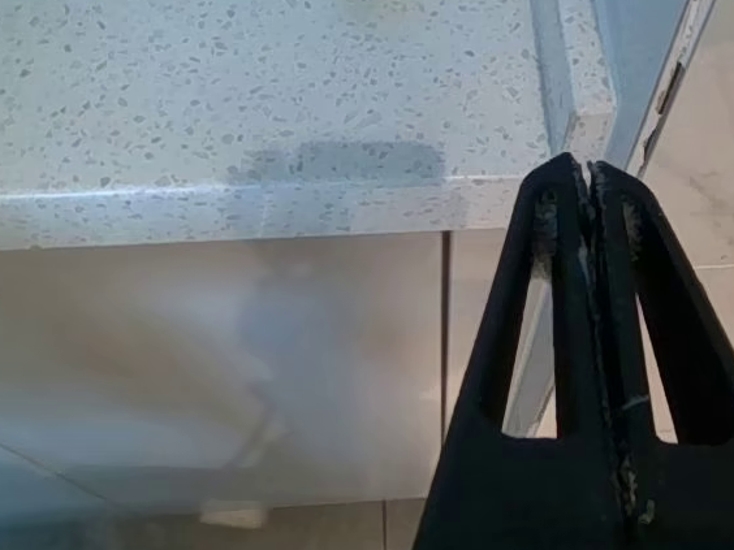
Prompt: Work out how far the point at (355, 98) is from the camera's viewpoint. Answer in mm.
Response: Around 307 millimetres

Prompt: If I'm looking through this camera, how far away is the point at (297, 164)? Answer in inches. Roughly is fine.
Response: Around 12 inches

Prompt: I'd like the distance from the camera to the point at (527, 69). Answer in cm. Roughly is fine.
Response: Around 30 centimetres

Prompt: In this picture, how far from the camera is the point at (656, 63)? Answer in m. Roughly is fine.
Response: Around 0.22 metres

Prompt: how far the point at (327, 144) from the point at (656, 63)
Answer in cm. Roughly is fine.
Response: Around 12 centimetres

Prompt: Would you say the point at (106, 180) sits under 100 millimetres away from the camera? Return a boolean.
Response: False

